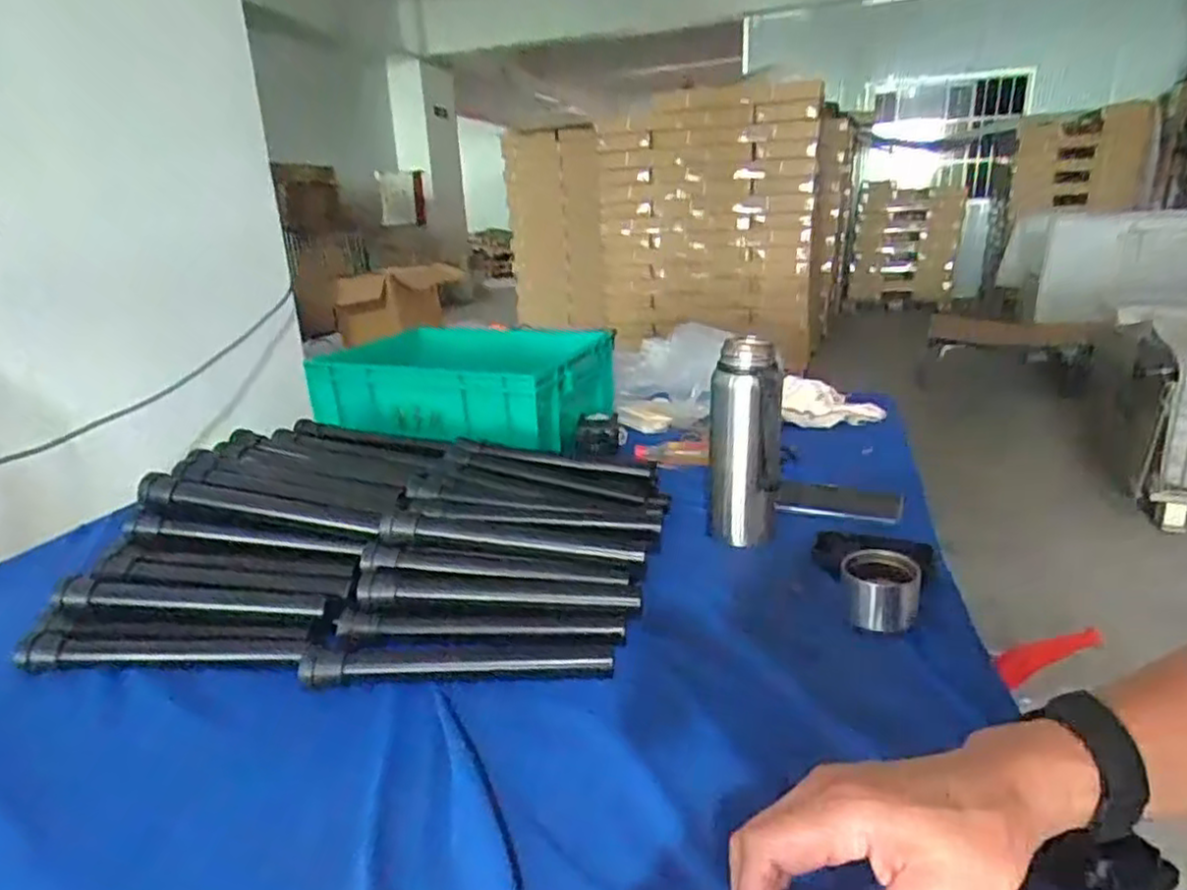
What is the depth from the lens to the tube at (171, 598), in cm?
62.9
